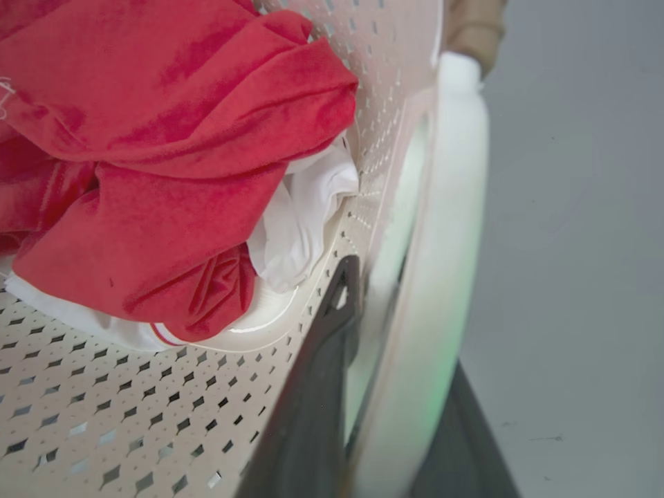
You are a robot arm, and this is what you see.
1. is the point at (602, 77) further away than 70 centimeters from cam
No.
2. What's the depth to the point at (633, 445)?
About 30.3 centimeters.
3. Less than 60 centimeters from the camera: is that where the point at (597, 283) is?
Yes.
